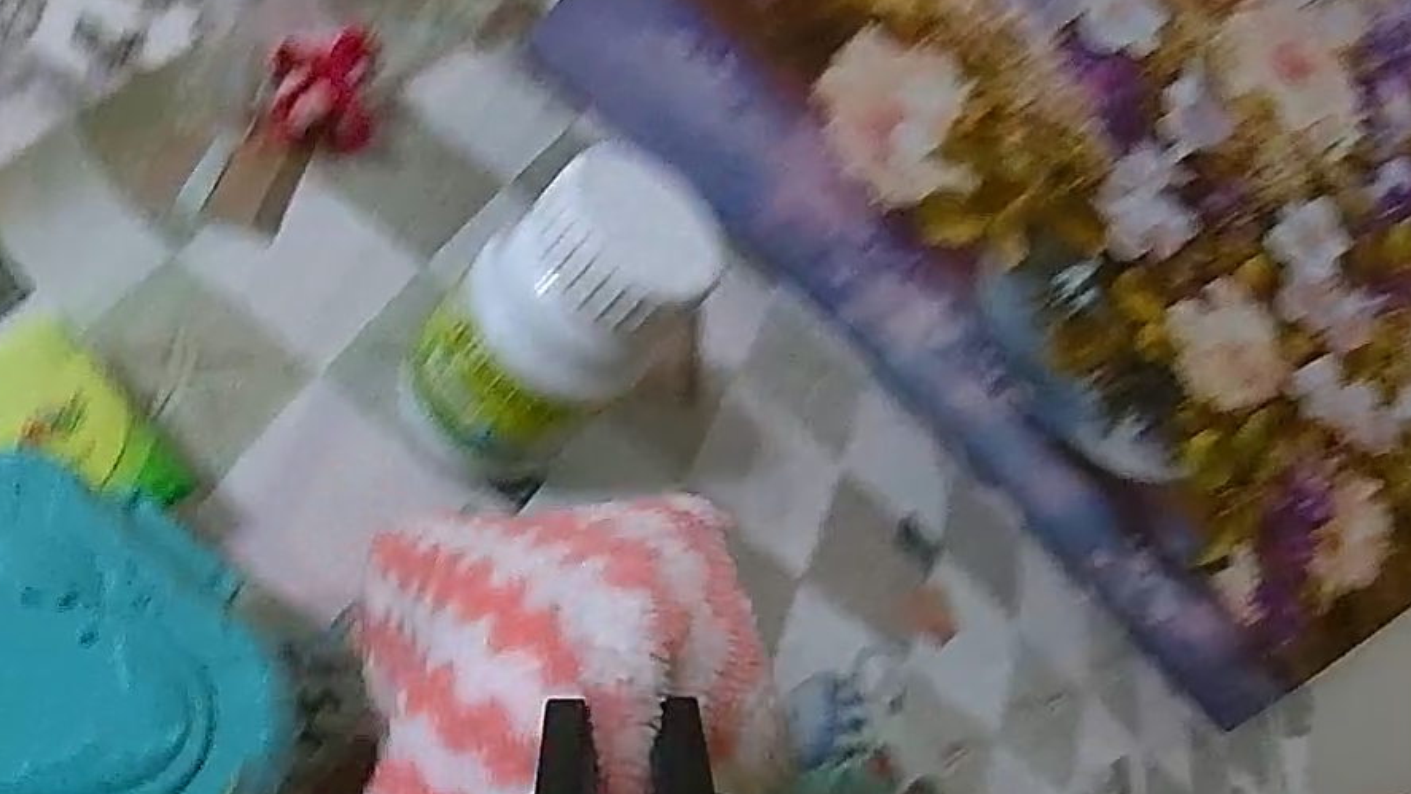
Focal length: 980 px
Query: If the robot exchanged the positions of the flower painting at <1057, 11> and the white bottle at <552, 328>, would the white bottle at <552, 328> appear on the left or right of the flower painting?
Result: right
Query: For an arm entering from the left edge of the camera's view, which of the flower painting or the white bottle at <552, 328> is first in line?
Result: the white bottle
Query: If the robot collected items in top-down order as shown in the photo, which of the white bottle at <552, 328> or the flower painting would be collected later?
Result: the white bottle
